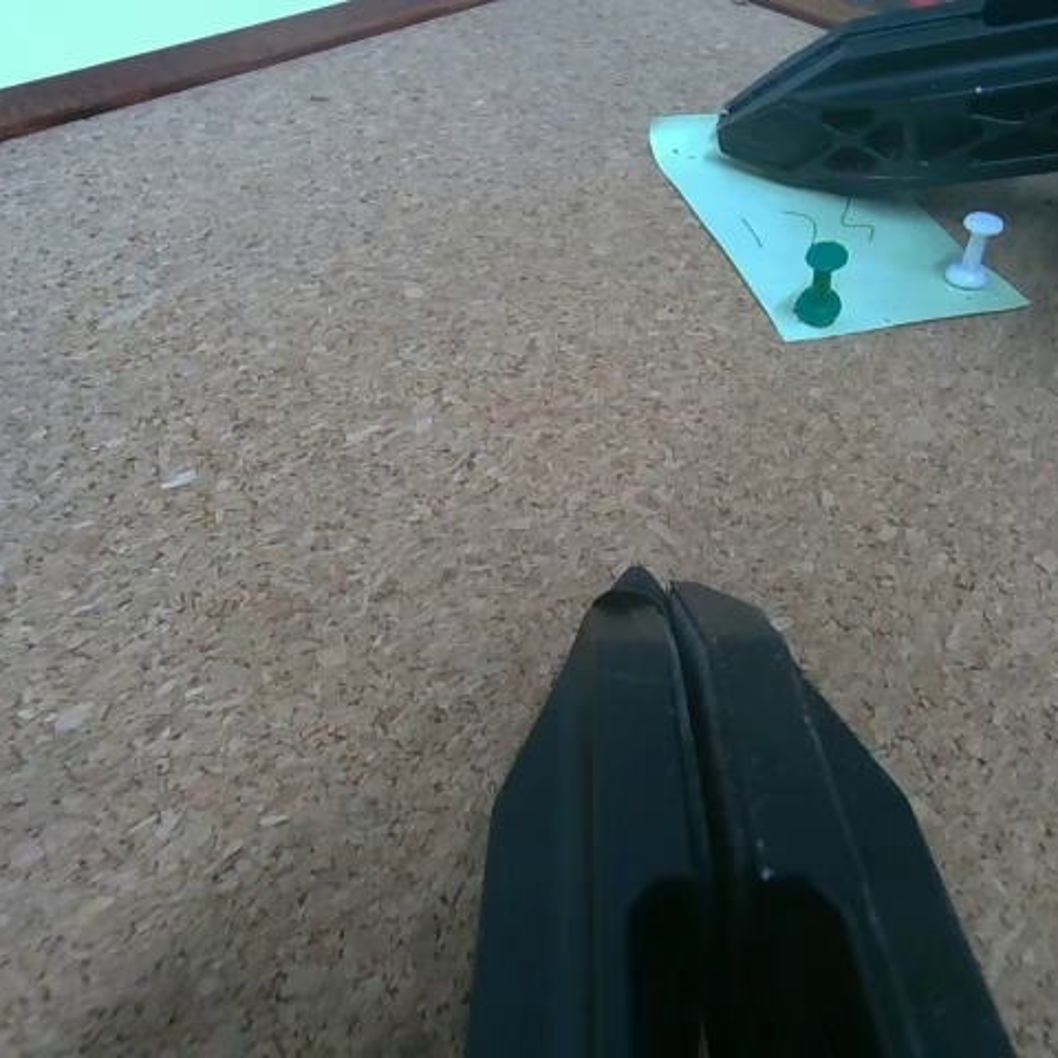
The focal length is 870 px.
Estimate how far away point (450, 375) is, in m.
0.135
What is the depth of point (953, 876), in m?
0.089
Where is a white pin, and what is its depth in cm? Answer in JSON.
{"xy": [975, 252], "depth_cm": 16.1}
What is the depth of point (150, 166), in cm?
17.0
